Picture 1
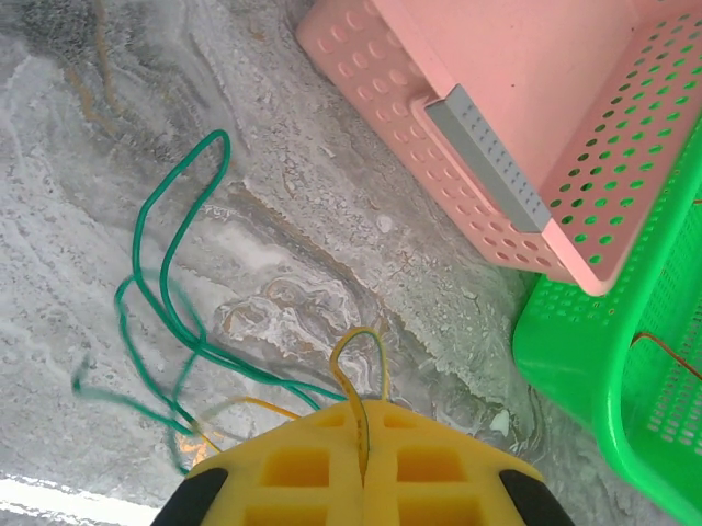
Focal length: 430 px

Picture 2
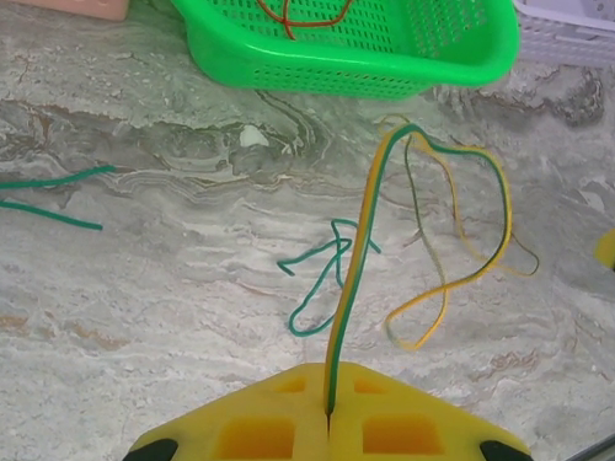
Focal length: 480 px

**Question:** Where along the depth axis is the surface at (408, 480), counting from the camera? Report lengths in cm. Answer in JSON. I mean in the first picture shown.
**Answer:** {"estimate_cm": 7.1}

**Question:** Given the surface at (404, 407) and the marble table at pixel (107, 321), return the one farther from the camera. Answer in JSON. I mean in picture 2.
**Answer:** {"estimate": "marble table at pixel (107, 321)"}

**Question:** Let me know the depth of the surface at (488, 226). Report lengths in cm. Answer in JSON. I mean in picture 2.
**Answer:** {"estimate_cm": 41.9}

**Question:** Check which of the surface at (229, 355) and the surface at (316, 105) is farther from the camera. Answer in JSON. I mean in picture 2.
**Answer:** {"estimate": "surface at (316, 105)"}

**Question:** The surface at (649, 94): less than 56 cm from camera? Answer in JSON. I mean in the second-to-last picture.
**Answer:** {"estimate": true}

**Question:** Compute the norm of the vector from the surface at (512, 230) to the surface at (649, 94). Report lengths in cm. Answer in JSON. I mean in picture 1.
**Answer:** {"estimate_cm": 16.6}

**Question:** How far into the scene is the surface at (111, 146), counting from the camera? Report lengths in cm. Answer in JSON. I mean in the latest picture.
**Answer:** {"estimate_cm": 31.1}

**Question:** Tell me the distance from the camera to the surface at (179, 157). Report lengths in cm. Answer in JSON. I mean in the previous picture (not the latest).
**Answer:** {"estimate_cm": 19.8}

